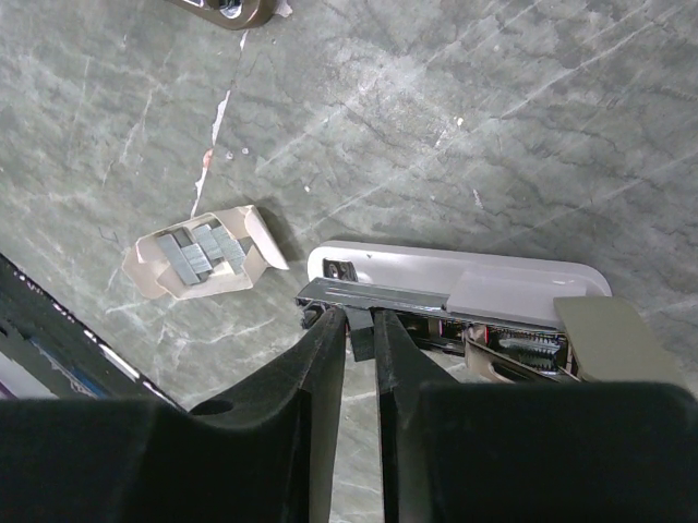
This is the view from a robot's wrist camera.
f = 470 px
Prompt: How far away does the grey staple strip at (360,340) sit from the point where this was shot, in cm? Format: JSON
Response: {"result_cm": 15.1}

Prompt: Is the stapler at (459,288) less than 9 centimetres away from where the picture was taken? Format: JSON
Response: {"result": false}

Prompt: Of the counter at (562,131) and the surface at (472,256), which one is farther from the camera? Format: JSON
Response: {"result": "surface at (472,256)"}

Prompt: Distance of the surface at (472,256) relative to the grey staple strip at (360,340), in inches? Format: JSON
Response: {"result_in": 1.8}

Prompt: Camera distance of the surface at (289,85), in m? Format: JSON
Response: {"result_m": 0.160}

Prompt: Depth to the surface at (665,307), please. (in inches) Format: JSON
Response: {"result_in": 5.3}

